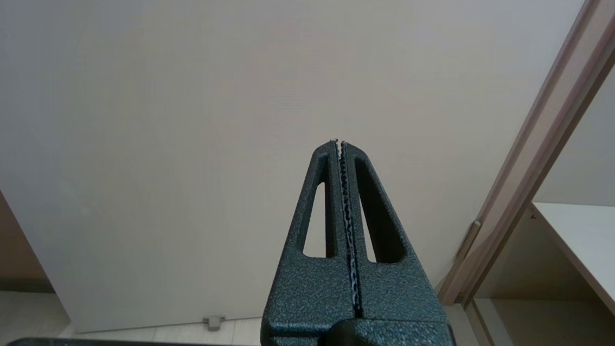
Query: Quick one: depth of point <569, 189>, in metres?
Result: Close to 0.695 metres.
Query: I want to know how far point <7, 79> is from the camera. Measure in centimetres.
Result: Point <7, 79> sits about 43.1 centimetres away.
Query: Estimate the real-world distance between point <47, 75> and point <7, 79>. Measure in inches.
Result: Straight line: 2.0 inches.
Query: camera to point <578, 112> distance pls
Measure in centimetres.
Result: 57.3 centimetres.
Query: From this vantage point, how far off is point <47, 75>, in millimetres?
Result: Roughly 434 millimetres from the viewpoint.
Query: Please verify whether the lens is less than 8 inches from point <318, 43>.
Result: No.
